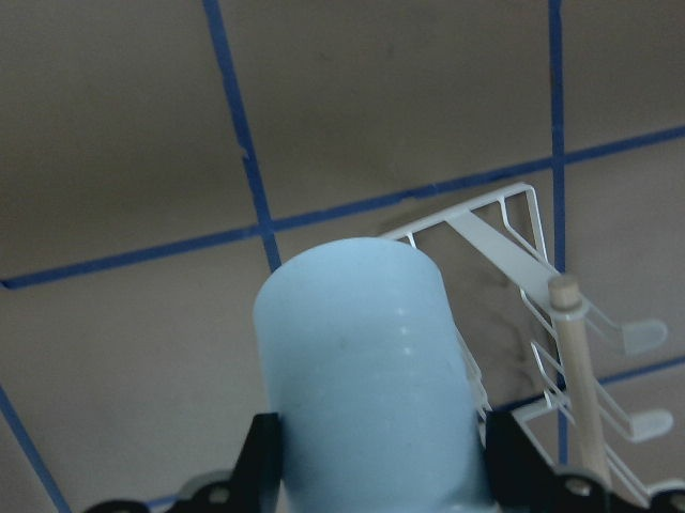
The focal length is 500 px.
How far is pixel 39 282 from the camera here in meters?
0.370

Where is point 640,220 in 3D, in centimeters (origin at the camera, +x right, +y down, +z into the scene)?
(25.7, -3.1, 43.1)

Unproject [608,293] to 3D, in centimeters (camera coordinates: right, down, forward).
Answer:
(24.0, 3.4, 45.3)

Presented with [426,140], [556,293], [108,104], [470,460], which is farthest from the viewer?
[426,140]

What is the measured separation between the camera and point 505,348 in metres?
0.456

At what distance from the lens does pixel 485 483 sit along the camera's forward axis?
5.50 inches

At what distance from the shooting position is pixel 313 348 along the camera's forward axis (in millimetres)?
156

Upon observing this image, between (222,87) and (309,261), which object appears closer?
(309,261)

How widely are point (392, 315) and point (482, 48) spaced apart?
279mm

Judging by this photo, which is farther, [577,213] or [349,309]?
[577,213]

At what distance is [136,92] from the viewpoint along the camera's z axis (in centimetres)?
33.6

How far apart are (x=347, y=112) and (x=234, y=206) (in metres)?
0.108

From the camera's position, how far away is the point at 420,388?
148 mm

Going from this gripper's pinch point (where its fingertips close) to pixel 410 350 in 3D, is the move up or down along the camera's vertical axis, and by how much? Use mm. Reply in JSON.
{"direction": "up", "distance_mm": 29}

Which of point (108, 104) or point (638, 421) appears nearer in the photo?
point (638, 421)

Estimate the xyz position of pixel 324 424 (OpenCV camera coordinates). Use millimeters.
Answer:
(-6, 49, 145)

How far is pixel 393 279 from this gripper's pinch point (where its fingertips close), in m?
0.050

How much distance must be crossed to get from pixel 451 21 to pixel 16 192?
327 mm

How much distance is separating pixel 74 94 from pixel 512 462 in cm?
34.2

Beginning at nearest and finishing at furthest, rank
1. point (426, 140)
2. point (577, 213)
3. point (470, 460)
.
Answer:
point (470, 460) < point (426, 140) < point (577, 213)

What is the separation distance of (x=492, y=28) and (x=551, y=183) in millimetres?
131

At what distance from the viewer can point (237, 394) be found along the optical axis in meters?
0.431

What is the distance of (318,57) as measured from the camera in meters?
0.346

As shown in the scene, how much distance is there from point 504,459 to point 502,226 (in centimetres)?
30.2

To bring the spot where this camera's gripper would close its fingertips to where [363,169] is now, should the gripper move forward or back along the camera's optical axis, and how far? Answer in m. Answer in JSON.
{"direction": "forward", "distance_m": 0.218}

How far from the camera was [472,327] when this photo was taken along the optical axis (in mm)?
442

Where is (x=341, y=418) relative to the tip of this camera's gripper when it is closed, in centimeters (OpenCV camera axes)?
(-1.3, -1.1, -1.6)
